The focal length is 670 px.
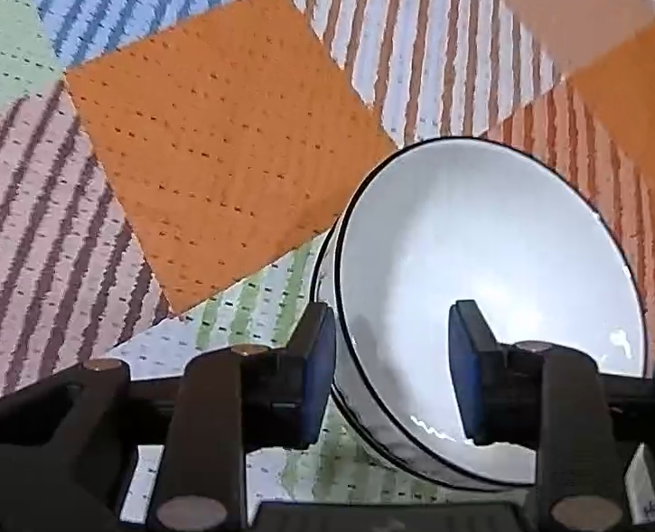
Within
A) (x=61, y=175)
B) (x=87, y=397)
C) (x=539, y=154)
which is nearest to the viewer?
(x=87, y=397)

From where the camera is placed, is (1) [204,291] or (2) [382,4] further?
(2) [382,4]

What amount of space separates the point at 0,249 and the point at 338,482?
0.515ft

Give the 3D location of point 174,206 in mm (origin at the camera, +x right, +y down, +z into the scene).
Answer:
(-62, -23, 269)

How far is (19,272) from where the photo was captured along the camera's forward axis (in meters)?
0.243

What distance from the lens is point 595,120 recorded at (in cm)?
34.1

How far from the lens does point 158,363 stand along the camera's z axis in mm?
247

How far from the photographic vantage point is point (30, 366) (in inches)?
9.19

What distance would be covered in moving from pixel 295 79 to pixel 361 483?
18.0cm

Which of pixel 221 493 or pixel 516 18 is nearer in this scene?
pixel 221 493

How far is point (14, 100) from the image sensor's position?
0.868 ft

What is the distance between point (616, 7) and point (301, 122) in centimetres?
23.5

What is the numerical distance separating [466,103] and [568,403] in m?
0.260

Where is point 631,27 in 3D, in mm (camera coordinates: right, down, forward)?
(192, -147, 376)

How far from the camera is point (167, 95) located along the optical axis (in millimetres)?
284

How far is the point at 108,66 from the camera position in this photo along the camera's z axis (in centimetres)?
28.1

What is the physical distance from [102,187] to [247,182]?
0.061 m

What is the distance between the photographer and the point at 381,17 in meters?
0.328

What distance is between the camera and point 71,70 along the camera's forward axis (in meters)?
0.276

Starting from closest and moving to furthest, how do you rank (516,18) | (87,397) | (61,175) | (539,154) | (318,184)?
(87,397)
(61,175)
(318,184)
(539,154)
(516,18)

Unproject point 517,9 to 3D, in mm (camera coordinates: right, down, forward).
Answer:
(108, -145, 355)

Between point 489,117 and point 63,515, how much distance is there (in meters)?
0.299

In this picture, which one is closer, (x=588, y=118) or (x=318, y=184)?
(x=318, y=184)
